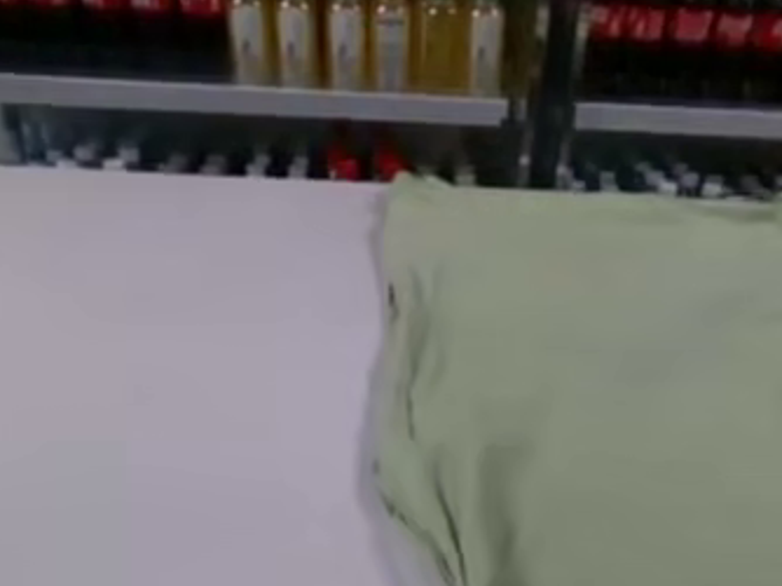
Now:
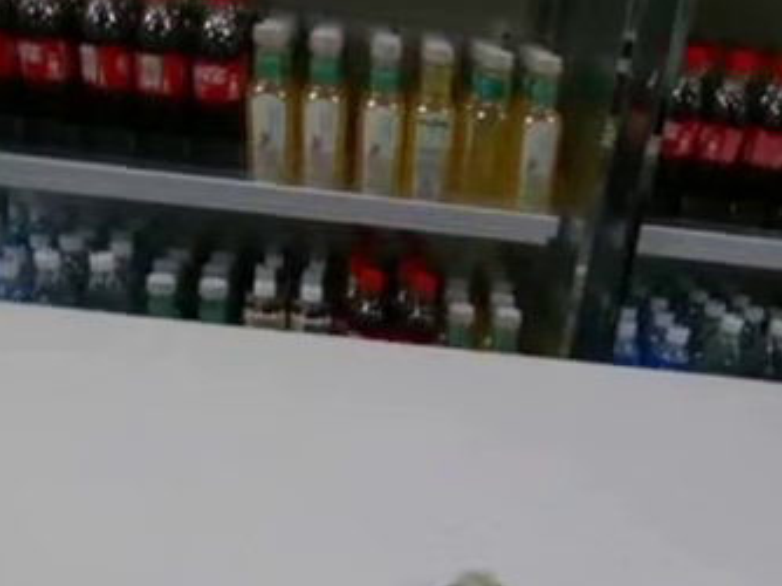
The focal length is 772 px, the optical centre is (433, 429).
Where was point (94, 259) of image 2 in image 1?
[107, 165]
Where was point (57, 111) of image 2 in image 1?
[64, 33]
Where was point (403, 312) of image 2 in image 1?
hidden
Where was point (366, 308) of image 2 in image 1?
hidden
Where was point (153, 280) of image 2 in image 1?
hidden
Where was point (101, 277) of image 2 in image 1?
hidden
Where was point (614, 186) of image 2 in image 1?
[550, 68]
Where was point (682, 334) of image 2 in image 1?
hidden
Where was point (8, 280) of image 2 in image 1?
hidden
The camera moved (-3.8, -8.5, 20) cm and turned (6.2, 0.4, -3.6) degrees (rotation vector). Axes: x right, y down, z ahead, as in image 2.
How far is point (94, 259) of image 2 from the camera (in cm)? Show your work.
Same point in image 1: (107, 165)
Lens distortion: small
With the camera's turn undone = (107, 165) rotated by (-6.2, -0.4, 3.6) degrees = (125, 235)
Disparity in x = 125 - 94 = 31 px
Pixels from centre = 125 - 433 = -308 px
Depth = (focal length * move right - pixels from centre * move ahead) / disparity = (772 * (-3.8) - (-308) * 20) / 31 = (-2933.6 - (-6160)) / 31 = 3226.4 / 31 = 104.1 cm
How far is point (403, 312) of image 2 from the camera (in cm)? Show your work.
Same point in image 1: hidden, so can't triangulate
Depth ≈ 111.4 cm
